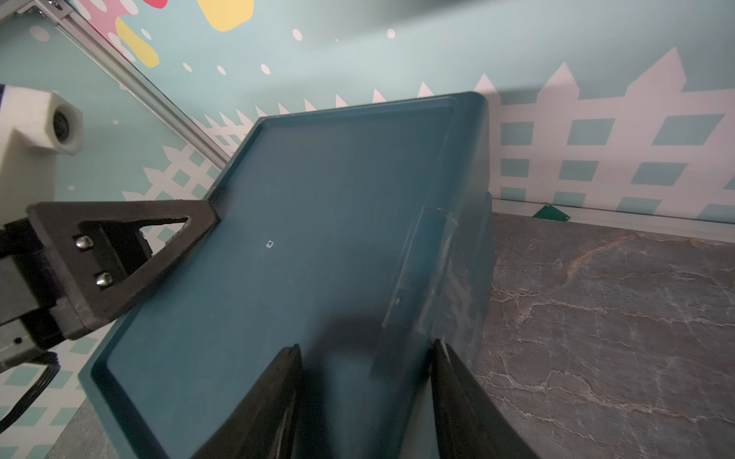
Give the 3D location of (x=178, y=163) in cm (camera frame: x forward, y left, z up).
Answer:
(60.1, 42.7, 12.9)

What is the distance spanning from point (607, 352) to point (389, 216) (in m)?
0.256

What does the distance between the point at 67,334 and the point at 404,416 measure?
17.6 centimetres

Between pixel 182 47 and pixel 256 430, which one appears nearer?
pixel 256 430

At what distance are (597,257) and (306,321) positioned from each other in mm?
309

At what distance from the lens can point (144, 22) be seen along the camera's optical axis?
1.285 ft

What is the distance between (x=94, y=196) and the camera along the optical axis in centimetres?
49.4

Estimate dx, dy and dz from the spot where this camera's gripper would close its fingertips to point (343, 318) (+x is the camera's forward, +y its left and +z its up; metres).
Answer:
(0.008, 0.008, 0.015)

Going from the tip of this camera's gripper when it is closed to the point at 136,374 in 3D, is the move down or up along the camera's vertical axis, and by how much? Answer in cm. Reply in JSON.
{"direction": "down", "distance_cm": 2.7}

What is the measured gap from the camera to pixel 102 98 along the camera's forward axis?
485 mm

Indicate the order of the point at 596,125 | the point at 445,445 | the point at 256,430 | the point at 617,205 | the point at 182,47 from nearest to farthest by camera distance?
the point at 256,430 → the point at 445,445 → the point at 596,125 → the point at 617,205 → the point at 182,47

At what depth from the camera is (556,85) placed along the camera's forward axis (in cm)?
22.5

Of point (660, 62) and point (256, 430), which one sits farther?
point (660, 62)

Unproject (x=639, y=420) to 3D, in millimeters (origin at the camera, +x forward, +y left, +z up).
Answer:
(201, -217, -145)

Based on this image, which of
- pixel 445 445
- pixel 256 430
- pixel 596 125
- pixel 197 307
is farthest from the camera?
pixel 596 125

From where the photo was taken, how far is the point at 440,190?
0.110 metres

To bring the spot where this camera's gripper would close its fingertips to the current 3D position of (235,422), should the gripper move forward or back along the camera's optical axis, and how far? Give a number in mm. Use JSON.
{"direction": "back", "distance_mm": 34}

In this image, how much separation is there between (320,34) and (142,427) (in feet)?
1.088

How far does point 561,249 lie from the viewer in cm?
28.1

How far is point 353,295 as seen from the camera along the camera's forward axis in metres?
0.106

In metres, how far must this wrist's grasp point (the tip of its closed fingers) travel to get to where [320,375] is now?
0.016

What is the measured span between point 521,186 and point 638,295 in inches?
5.90

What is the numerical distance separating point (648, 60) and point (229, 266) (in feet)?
1.047

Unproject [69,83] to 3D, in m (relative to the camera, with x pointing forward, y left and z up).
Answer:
(0.449, 0.512, 0.227)

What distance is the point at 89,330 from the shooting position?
138mm

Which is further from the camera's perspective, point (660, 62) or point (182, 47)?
point (182, 47)

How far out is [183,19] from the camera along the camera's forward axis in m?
0.354
